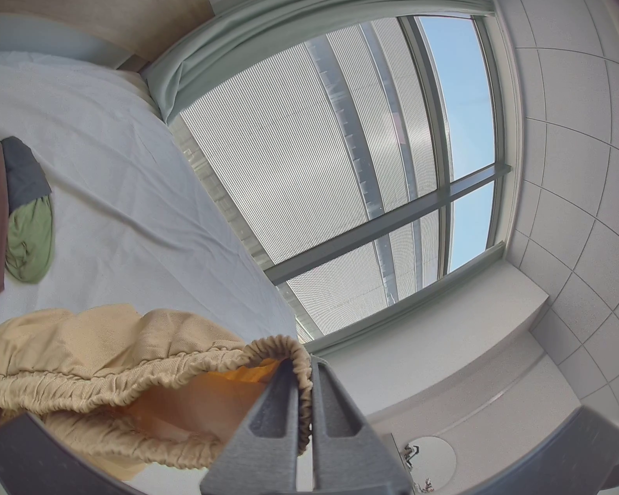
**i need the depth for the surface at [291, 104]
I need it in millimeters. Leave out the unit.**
994

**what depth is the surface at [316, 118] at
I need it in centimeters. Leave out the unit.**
107.0

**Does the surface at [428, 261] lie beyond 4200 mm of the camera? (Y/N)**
N.

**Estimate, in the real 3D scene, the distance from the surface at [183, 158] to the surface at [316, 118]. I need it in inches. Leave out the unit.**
30.7

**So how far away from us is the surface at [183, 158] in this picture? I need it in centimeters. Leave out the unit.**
88.7

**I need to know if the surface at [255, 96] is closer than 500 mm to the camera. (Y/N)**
N.

